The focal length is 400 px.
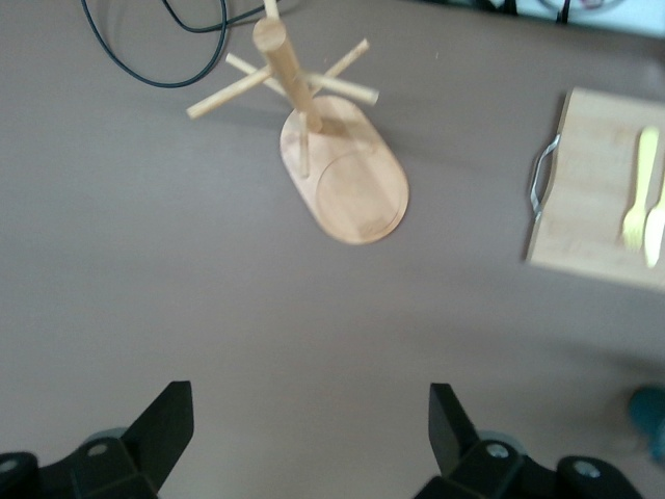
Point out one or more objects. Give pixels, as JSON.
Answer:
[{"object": "cup", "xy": [653, 416]}]

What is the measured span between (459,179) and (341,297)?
0.239 meters

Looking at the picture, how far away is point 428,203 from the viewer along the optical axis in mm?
573

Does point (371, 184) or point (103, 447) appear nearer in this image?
point (103, 447)

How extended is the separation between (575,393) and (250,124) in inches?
24.14

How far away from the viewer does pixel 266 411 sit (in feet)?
2.007

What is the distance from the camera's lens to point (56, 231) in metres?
0.605

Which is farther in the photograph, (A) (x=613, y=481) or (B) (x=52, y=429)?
(B) (x=52, y=429)

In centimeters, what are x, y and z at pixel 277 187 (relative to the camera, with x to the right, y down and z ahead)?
(-8.4, -9.6, 58.3)

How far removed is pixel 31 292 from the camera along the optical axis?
0.616 meters

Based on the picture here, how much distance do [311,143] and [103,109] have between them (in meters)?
0.313

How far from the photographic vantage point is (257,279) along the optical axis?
1.953ft

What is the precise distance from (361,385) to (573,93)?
50.2 cm

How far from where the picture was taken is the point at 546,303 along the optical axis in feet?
1.889

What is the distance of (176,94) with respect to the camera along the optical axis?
0.579 m

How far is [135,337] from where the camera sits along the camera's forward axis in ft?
2.010

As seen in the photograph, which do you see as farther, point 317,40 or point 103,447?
point 317,40

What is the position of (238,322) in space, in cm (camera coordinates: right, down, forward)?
(-14.6, 10.3, 60.2)
